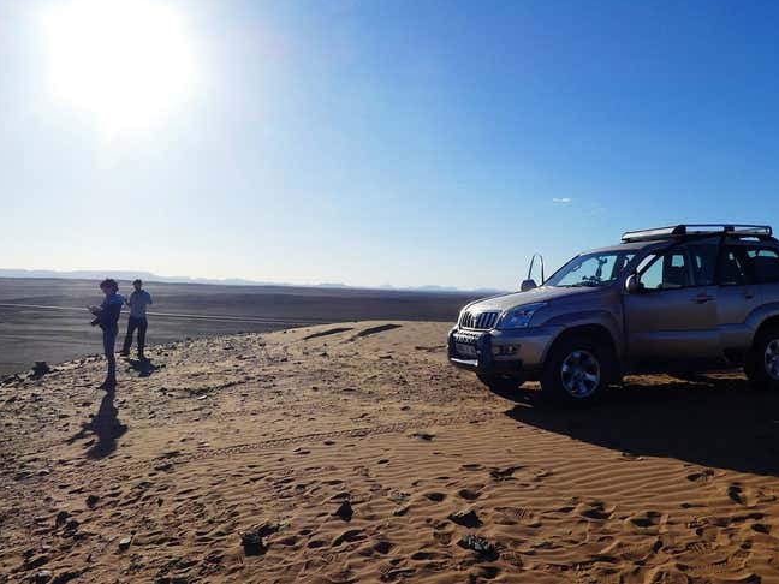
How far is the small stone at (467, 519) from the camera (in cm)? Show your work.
Edge pixels: (448, 519), (479, 515)
Actual size ≈ 22.3 cm
Apparent size = √((479 − 448)² + (519 − 515)²) = 31 px
Focal length ≈ 600 px
Depth = focal length × actual size ÷ apparent size = 600 × 22.3 ÷ 31 = 431.6 cm
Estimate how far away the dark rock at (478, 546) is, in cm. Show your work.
Edge pixels: (462, 536), (497, 557)
Actual size ≈ 26.2 cm
Apparent size = √((497 − 462)² + (557 − 536)²) = 41 px
Depth = focal length × actual size ÷ apparent size = 600 × 26.2 ÷ 41 = 383.4 cm
